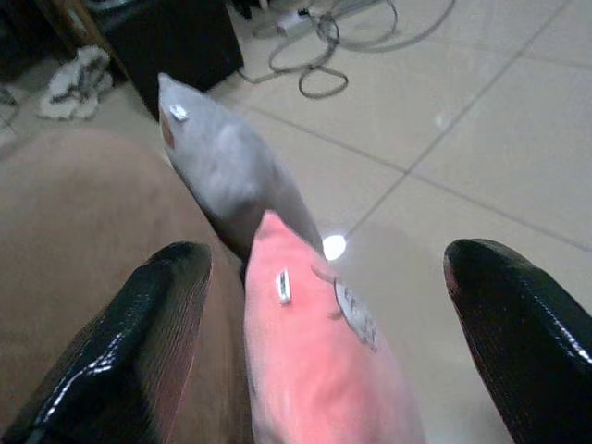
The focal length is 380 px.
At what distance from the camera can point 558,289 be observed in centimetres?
7.0

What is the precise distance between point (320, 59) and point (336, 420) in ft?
3.970

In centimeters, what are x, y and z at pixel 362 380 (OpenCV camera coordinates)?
(4.9, 12.1, 28.8)

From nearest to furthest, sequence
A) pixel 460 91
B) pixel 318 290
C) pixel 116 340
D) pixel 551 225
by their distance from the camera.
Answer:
pixel 116 340, pixel 318 290, pixel 551 225, pixel 460 91

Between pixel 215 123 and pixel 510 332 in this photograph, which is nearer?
pixel 510 332

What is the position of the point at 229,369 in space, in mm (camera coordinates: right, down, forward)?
(-56, 121, 312)

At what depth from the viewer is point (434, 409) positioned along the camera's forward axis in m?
0.560

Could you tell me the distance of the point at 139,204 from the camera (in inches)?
15.43

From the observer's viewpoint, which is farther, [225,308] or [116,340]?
[225,308]

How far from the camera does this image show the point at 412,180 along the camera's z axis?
85.0cm

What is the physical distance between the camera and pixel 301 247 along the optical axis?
357mm

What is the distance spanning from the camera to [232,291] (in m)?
0.366

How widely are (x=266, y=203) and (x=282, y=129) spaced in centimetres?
65.6

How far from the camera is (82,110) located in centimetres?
135.1

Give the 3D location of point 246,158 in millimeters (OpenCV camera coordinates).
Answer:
(-59, -73, 433)

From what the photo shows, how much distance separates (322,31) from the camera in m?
1.379

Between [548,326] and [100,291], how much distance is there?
32.6cm

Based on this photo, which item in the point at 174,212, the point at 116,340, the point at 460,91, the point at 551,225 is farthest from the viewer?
the point at 460,91

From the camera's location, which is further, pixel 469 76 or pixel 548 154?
pixel 469 76

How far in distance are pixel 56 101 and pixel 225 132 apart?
1280 millimetres

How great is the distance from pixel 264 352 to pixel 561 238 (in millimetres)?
664

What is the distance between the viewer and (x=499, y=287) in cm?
7.8

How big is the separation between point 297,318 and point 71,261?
209mm
